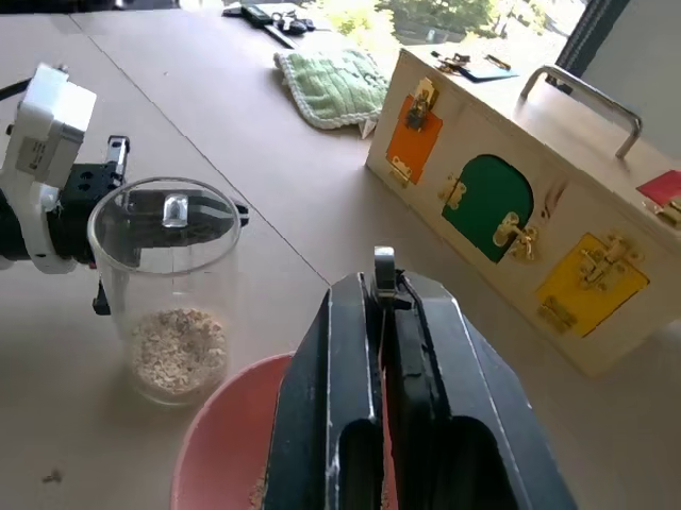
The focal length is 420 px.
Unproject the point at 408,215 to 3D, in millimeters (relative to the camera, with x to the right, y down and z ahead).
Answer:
(71, -44, 412)

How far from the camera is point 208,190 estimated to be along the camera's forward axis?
222mm

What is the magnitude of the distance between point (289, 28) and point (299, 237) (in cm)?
43.9

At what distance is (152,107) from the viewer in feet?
1.478

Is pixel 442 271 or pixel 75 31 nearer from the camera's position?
pixel 442 271

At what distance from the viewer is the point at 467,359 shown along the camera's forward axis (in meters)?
0.065

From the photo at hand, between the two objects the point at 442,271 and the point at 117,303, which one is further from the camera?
the point at 442,271

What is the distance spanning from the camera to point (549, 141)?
1.005ft

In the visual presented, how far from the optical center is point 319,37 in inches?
25.95

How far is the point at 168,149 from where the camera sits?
408 mm

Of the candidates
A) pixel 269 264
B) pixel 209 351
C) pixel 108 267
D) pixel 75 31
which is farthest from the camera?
pixel 75 31

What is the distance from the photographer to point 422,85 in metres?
0.358

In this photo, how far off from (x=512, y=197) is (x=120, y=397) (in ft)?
1.004

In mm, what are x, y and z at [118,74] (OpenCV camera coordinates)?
(-245, -211, 477)

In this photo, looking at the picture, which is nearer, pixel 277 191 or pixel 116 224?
pixel 116 224

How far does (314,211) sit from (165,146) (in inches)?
6.36

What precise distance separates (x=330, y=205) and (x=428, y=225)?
95 millimetres

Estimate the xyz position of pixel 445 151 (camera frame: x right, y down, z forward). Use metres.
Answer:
(0.095, -0.094, 0.365)

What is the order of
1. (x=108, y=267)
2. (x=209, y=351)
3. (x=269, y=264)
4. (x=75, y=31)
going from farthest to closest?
(x=75, y=31) → (x=269, y=264) → (x=209, y=351) → (x=108, y=267)

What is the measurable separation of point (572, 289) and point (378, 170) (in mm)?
214

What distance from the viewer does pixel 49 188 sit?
8.00 inches

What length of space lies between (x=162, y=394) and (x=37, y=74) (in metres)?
0.175

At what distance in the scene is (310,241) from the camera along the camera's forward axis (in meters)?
0.364
